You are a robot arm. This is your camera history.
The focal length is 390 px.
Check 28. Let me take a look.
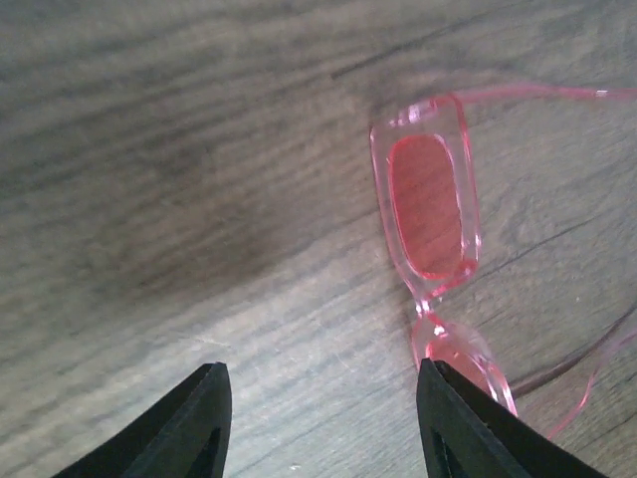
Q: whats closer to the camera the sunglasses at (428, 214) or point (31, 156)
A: Point (31, 156) is the nearer one.
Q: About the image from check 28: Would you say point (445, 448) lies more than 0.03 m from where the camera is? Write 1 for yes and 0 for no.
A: 1
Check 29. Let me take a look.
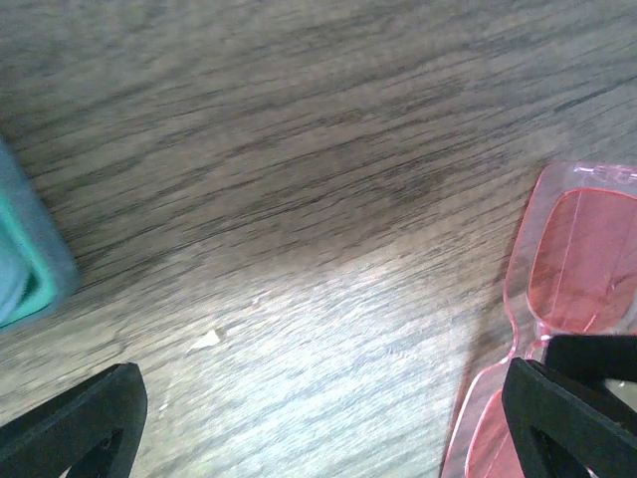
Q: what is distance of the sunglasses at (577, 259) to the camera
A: That's 0.161 m.
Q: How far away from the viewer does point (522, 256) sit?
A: 0.155 m, roughly.
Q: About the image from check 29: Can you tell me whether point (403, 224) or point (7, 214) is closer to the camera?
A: That's point (7, 214).
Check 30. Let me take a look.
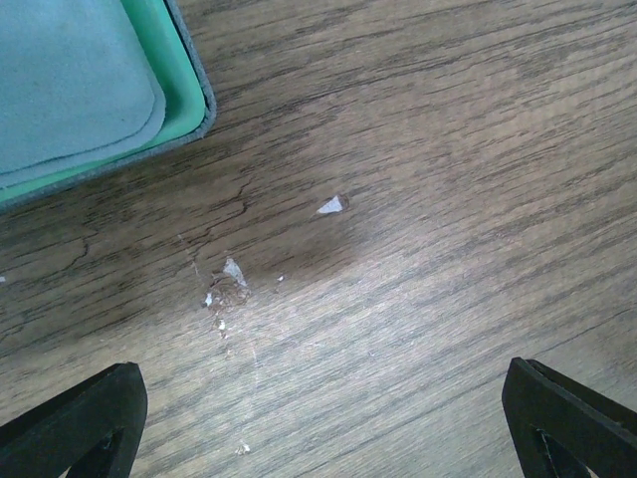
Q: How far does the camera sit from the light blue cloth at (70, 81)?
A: 0.092 m from the camera.
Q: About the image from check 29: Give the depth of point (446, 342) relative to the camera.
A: 0.154 m, roughly.
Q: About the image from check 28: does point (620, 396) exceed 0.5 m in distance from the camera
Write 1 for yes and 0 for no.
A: 0
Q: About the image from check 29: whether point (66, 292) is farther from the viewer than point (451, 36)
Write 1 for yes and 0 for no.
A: 0
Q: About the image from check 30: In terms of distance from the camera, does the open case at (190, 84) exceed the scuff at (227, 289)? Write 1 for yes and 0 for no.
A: 0
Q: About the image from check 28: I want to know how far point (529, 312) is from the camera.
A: I'd say 0.185 m.
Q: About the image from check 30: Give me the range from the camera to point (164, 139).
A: The camera is 0.092 m from point (164, 139).
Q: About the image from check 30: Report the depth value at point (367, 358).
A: Roughly 0.141 m from the viewpoint.
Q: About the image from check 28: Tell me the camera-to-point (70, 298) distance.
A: Depth: 0.127 m.
